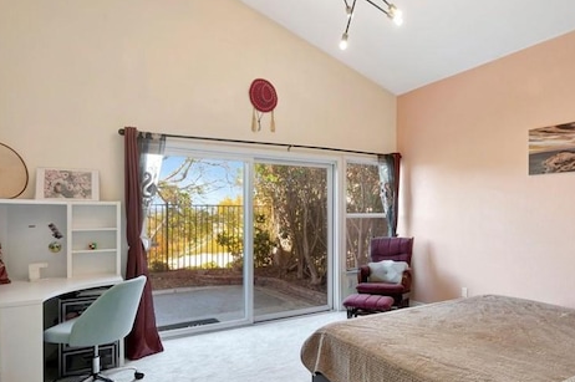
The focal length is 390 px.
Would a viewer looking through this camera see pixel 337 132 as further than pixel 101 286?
Yes

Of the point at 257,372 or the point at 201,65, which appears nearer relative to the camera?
the point at 257,372

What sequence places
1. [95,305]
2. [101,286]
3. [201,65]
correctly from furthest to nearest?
[201,65], [101,286], [95,305]

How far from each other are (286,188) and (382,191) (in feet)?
4.46

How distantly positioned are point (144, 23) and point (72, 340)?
2936 mm

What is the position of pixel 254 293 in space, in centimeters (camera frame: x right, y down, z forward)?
(-37, 120, 452)

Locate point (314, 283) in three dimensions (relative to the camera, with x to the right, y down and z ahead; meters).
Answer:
(0.36, 1.21, 5.01)

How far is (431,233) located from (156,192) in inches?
127

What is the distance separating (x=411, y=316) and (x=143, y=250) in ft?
8.26

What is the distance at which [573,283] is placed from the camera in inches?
126

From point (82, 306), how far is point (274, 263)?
2.07m

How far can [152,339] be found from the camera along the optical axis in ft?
11.9

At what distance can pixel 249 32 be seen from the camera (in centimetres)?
451

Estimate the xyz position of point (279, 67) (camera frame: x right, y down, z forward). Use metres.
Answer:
(-0.07, -1.43, 4.66)

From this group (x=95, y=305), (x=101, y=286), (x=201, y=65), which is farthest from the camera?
(x=201, y=65)

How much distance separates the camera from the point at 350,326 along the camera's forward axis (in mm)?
2489

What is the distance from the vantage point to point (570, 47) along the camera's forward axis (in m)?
3.31

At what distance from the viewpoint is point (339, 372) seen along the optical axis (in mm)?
2294

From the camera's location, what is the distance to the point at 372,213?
17.3 ft

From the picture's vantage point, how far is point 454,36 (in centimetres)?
385

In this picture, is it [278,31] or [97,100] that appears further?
[278,31]

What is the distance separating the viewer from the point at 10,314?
2.66m

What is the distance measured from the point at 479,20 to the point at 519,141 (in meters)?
1.23
